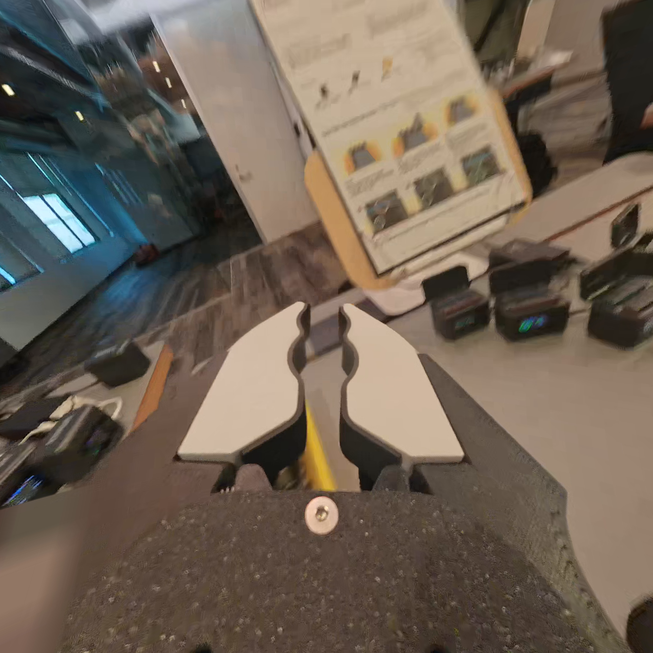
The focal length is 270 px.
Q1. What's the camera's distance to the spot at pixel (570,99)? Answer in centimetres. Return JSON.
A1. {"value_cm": 444.9}

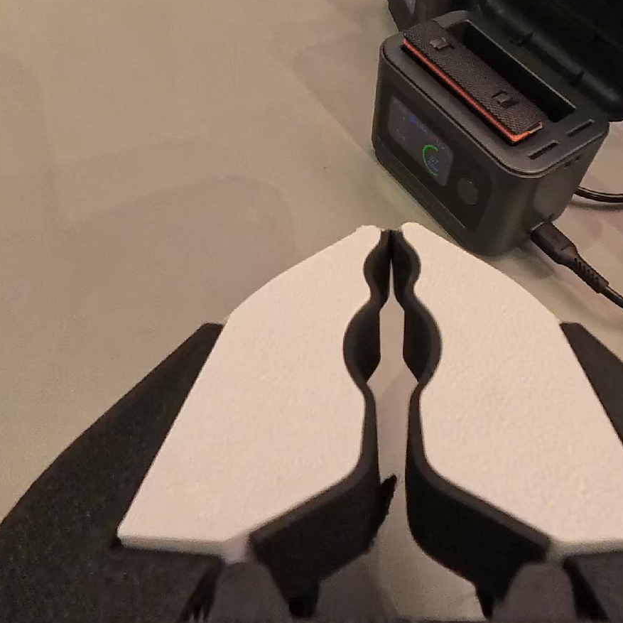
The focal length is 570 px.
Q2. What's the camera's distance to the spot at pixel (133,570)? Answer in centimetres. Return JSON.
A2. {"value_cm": 6.7}

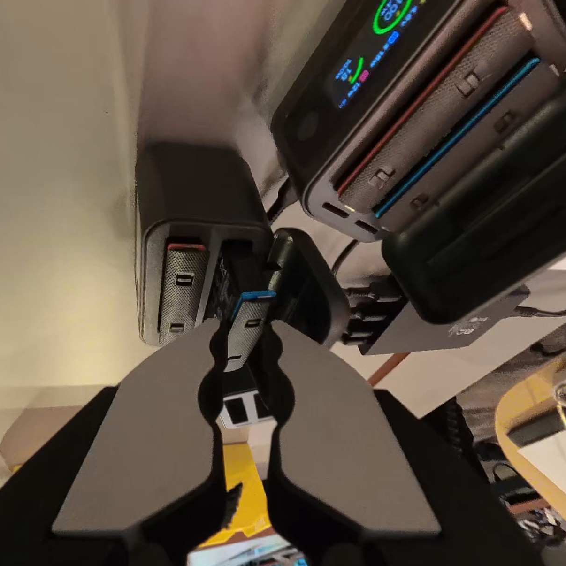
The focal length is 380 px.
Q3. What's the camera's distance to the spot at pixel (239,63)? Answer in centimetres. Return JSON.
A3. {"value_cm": 14.8}

